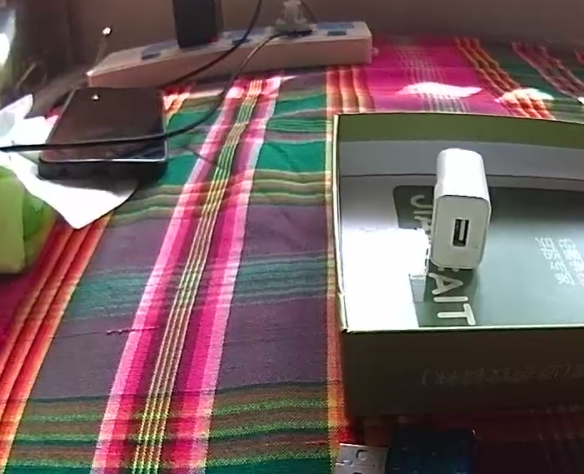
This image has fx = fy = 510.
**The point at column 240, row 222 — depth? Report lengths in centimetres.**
23.6

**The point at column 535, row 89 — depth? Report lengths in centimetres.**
38.5

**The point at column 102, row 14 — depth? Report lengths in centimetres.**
58.8

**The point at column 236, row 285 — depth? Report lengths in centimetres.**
20.3

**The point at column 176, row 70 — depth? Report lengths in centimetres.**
43.8

